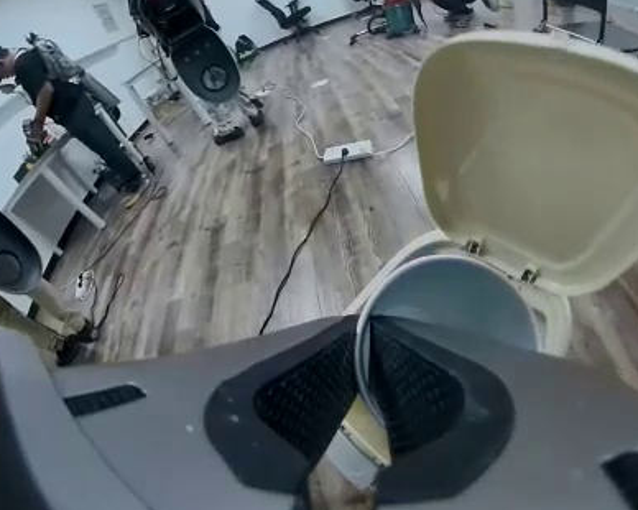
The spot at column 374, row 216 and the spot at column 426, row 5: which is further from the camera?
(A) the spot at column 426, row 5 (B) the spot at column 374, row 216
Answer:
A
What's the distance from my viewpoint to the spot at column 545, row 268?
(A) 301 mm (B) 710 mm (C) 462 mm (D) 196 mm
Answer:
D
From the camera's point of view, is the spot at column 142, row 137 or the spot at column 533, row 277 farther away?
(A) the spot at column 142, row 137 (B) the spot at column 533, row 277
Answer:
A
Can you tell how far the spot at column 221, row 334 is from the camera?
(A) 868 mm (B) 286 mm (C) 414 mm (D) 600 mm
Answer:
A
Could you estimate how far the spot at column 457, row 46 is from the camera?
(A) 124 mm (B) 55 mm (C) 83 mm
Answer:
C
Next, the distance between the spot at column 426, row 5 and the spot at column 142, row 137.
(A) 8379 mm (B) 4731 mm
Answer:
B
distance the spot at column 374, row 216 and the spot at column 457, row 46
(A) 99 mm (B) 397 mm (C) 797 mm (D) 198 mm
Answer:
C
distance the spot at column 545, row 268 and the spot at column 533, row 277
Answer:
16 mm
